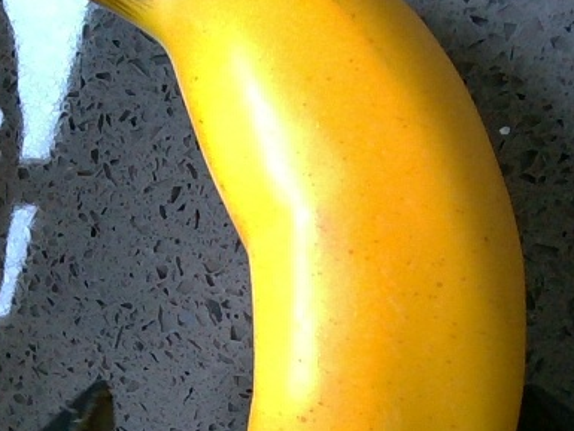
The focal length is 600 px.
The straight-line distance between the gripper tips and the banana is 5 centimetres.
